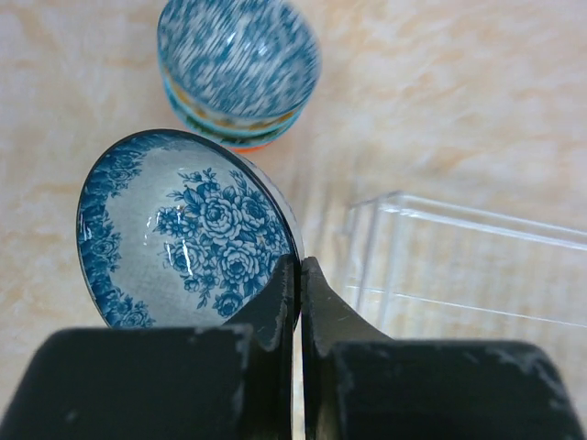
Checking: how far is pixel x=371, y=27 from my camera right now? About 41.7 cm.
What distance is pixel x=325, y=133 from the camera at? About 40.3 cm.
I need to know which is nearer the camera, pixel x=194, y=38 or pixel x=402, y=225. Pixel x=194, y=38.
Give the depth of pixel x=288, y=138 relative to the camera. About 39.8 cm.
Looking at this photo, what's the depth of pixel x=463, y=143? About 42.5 cm.
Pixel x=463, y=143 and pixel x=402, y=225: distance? About 12.6 cm.
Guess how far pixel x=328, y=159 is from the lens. About 40.3 cm.
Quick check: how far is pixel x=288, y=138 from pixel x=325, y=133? About 4.2 cm.
